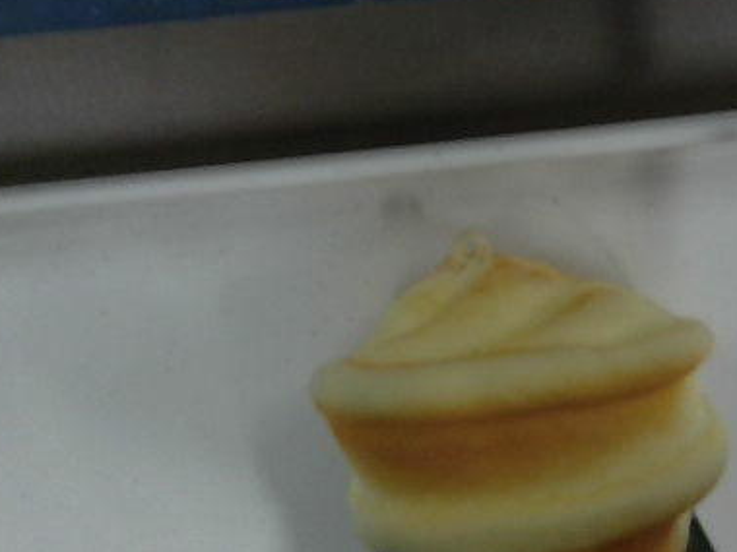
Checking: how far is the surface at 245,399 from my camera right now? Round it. Maybe 16 cm.
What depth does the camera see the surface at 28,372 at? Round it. Maybe 17 cm.
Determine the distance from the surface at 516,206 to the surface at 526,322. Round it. It's about 3 cm.
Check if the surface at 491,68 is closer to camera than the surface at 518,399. no
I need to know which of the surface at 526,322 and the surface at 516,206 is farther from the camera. It's the surface at 516,206.
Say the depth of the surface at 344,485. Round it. Looks like 17 cm.
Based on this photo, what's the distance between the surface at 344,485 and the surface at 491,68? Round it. Close to 8 cm.
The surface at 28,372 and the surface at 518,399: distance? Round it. Approximately 9 cm.
